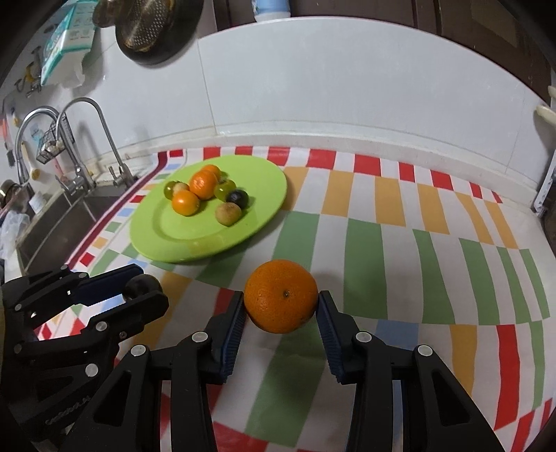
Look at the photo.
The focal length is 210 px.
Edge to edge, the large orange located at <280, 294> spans 4 cm.
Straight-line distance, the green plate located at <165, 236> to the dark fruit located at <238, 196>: 10 cm.
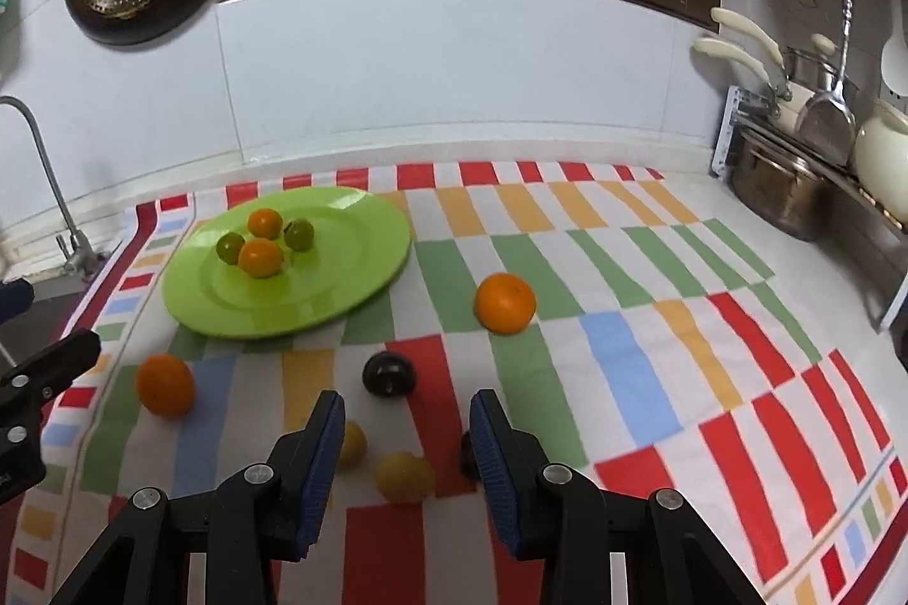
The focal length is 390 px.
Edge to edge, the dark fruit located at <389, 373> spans 3 cm.
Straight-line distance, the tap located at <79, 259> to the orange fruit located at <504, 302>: 47 cm.
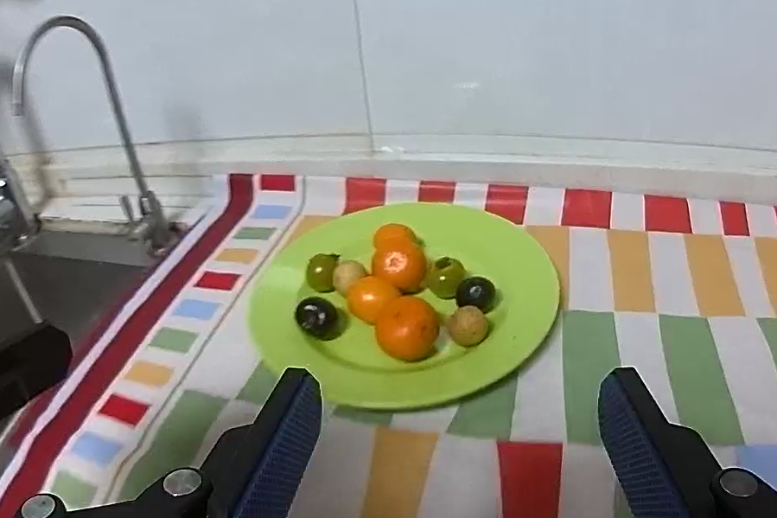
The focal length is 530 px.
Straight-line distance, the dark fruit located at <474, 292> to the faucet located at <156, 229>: 34 cm.
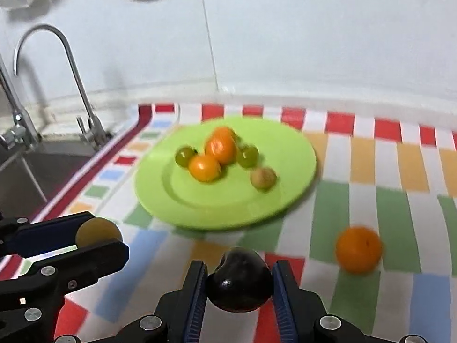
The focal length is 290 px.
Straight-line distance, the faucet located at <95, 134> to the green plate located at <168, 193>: 26 cm.
